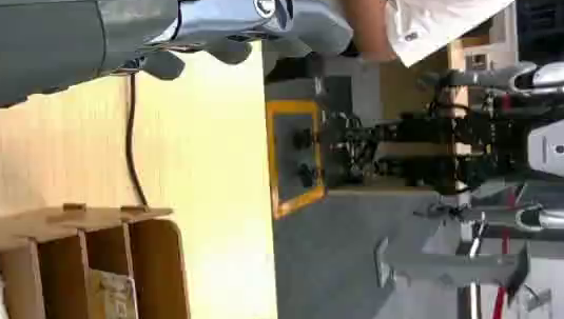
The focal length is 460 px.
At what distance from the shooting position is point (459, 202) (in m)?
2.140

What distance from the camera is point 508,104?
1.999 meters

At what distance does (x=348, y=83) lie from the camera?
3115mm

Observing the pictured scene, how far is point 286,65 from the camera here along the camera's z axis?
1.017 meters

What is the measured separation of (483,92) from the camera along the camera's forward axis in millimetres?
2047
